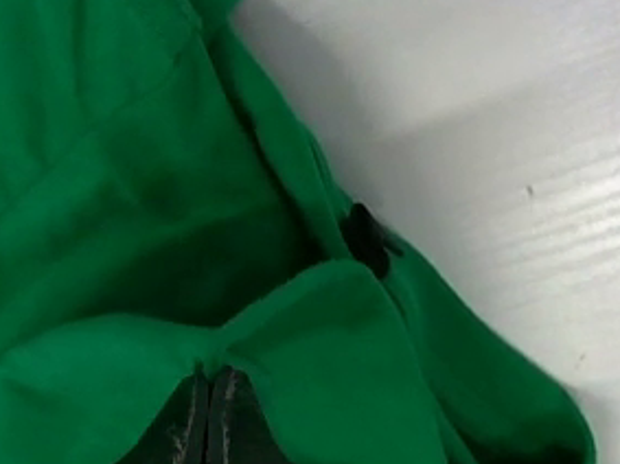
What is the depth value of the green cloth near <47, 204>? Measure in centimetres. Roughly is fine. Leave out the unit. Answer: 23
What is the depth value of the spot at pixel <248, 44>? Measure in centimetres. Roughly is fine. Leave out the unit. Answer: 21
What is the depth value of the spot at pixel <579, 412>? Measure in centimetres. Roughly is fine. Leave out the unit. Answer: 23
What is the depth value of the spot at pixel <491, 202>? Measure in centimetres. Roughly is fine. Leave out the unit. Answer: 22
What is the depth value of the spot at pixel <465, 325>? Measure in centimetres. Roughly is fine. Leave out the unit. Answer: 23
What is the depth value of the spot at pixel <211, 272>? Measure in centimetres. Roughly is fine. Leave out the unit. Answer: 23
